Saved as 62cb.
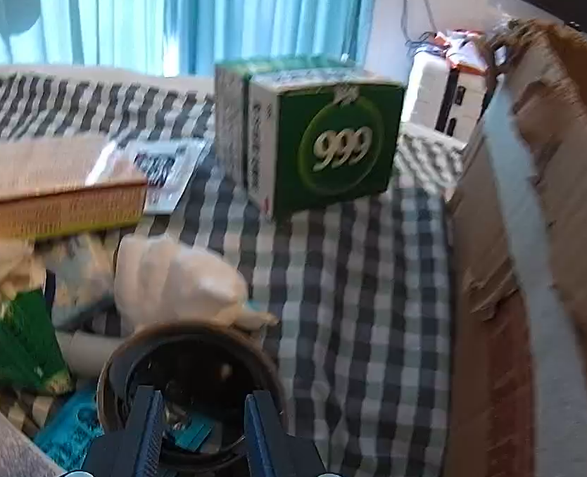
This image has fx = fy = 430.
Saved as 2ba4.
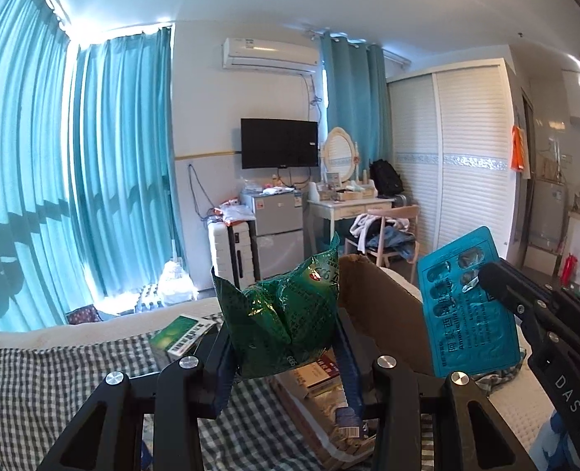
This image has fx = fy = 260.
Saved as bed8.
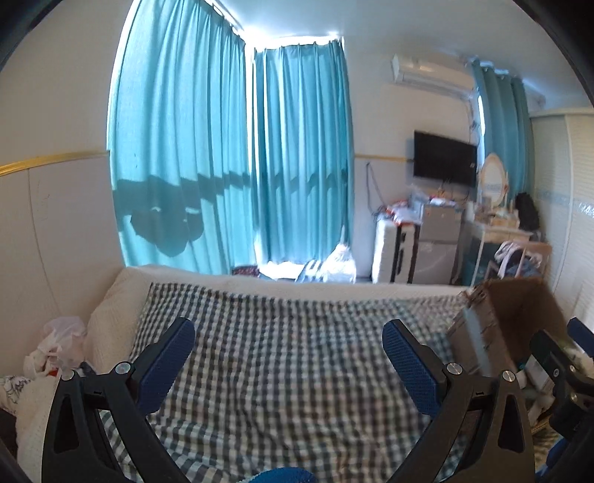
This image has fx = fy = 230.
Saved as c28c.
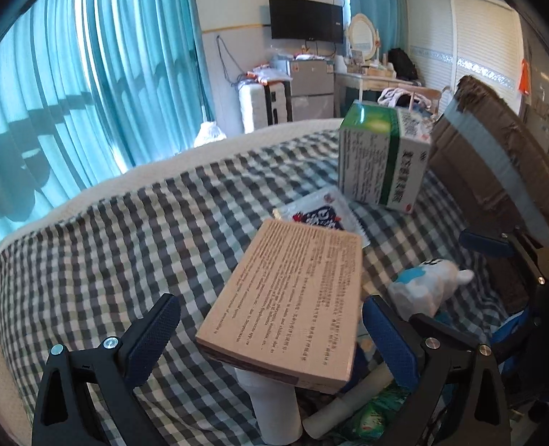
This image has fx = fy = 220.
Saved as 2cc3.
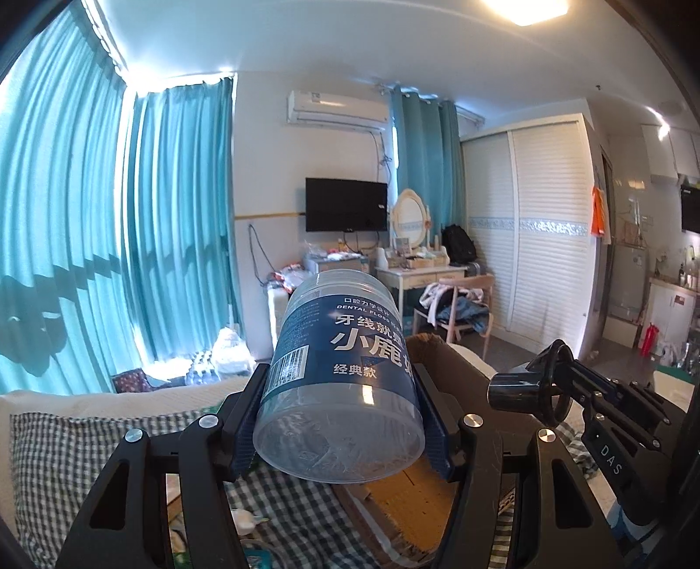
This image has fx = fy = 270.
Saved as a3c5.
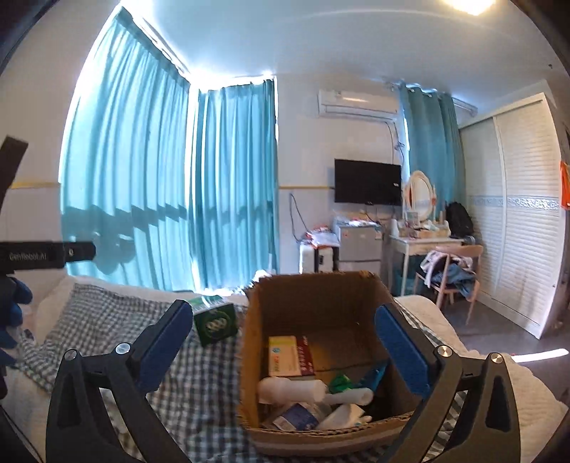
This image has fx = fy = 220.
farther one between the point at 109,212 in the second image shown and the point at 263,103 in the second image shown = The point at 263,103 in the second image shown.
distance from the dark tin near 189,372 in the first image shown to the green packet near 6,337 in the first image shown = 89 millimeters.
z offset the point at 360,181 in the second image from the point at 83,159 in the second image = 1012 millimeters.
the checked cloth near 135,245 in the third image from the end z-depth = 193 millimeters.
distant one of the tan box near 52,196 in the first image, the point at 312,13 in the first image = The point at 312,13 in the first image.
